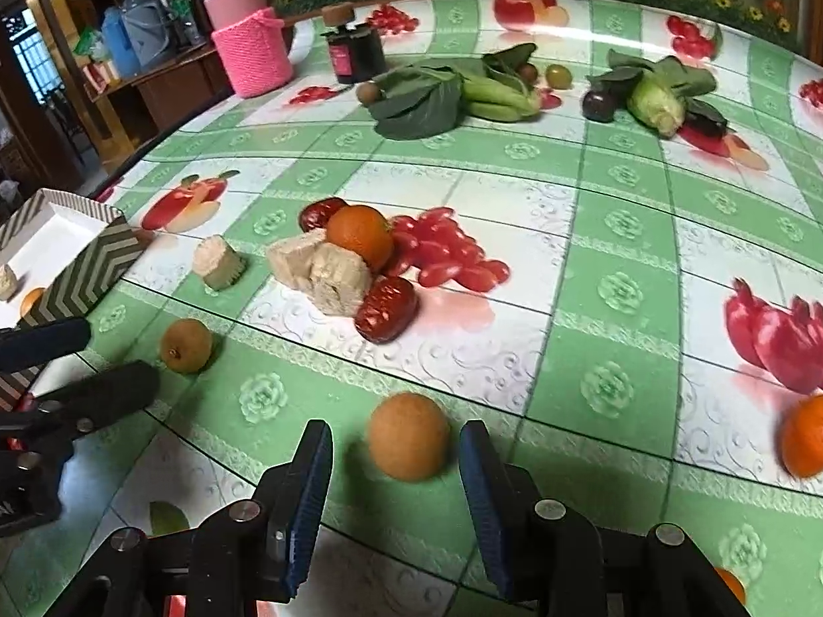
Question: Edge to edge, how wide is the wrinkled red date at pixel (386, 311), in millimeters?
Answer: 20 millimeters

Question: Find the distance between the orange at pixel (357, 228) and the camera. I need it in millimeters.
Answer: 171 millimeters

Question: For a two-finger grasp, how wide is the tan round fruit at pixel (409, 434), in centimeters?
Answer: 2.5 centimeters

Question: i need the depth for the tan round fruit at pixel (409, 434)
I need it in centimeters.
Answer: 11.7 centimeters

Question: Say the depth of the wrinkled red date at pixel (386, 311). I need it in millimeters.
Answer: 158 millimeters

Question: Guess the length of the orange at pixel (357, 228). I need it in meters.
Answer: 0.030 meters

